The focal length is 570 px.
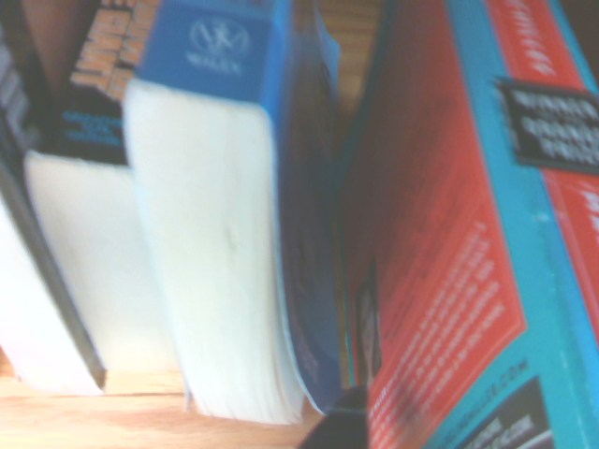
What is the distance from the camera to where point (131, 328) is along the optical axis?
17.3 centimetres

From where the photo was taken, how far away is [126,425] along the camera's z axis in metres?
0.19

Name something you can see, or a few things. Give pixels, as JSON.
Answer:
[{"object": "blue book", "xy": [235, 188]}]
